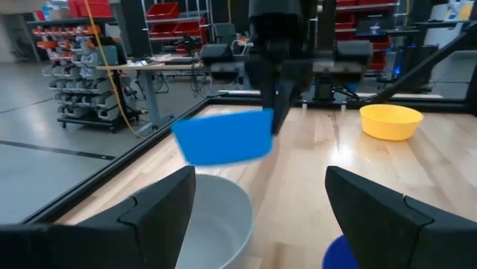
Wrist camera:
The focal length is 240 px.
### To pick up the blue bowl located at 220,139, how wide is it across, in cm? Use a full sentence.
The physical width of the blue bowl located at 220,139 comes out to 4.3 cm.

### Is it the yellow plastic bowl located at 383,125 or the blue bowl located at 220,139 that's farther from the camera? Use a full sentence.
Seen from the camera, of the yellow plastic bowl located at 383,125 and the blue bowl located at 220,139 the further one is the yellow plastic bowl.

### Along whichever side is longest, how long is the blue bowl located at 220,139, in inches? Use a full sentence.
The overall length of the blue bowl located at 220,139 works out to 3.2 in.

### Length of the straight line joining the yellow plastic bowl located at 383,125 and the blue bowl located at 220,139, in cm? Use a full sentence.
In the real scene, the yellow plastic bowl located at 383,125 and the blue bowl located at 220,139 are separated by 43.0 cm, point to point.

